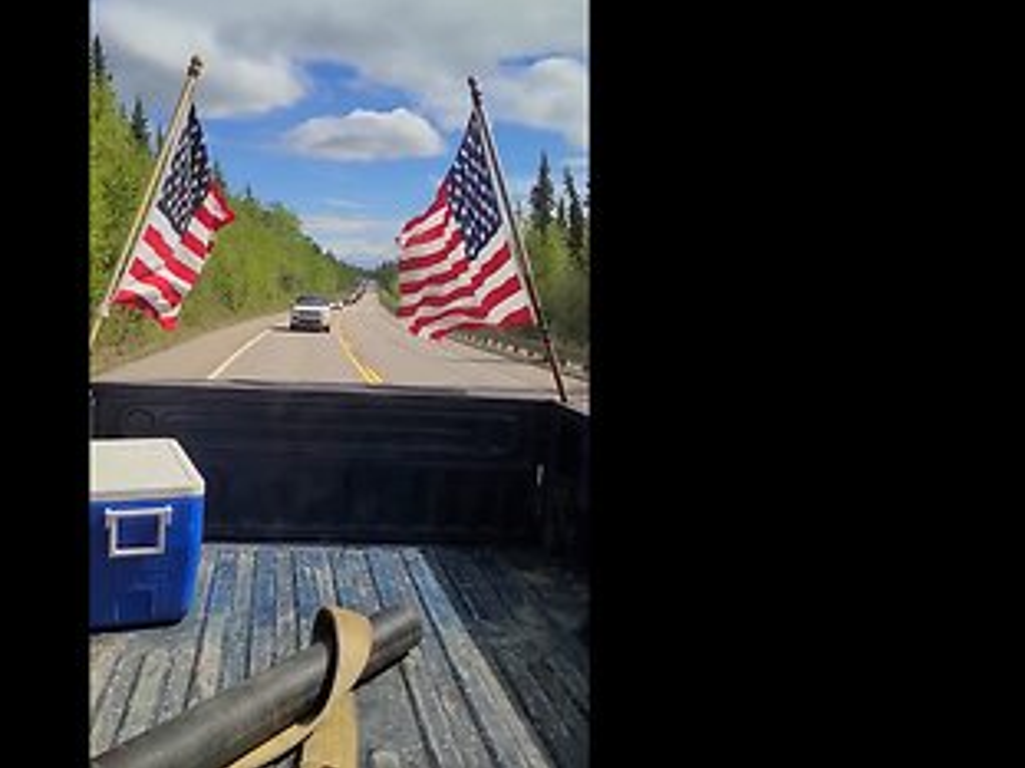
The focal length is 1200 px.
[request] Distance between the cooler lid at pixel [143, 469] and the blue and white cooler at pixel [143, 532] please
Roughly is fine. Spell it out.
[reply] nineteen centimetres
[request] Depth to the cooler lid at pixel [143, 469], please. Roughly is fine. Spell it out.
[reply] two hundred seventy-five centimetres
